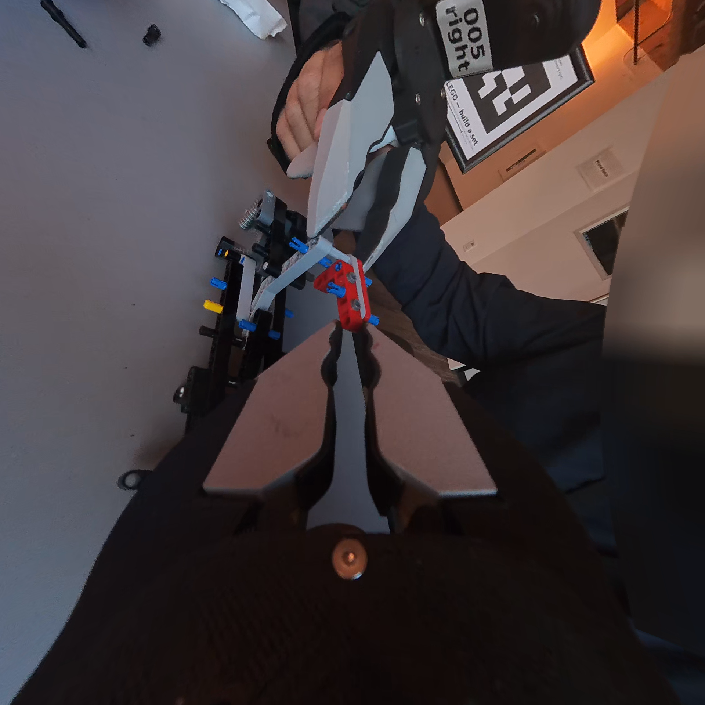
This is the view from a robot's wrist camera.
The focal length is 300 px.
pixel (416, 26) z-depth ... 169 millimeters
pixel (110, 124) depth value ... 189 millimeters
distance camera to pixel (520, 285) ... 2393 millimeters
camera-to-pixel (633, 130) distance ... 2075 millimeters
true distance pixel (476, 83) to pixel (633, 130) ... 2336 millimeters
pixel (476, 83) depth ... 720 millimeters
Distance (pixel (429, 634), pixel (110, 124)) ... 288 millimeters
